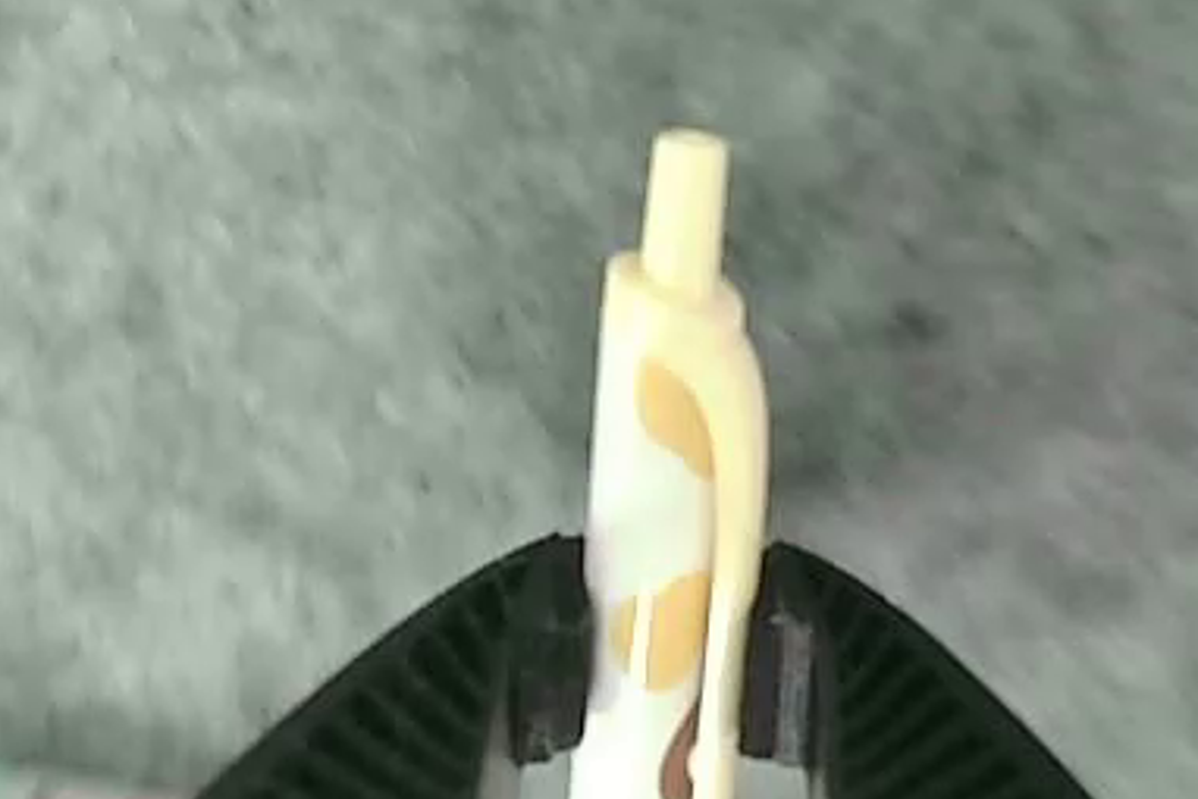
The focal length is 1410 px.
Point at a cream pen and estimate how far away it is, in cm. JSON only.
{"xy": [666, 515], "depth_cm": 11.5}
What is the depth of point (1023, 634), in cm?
13.5
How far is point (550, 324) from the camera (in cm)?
12.4
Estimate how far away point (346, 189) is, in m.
0.119
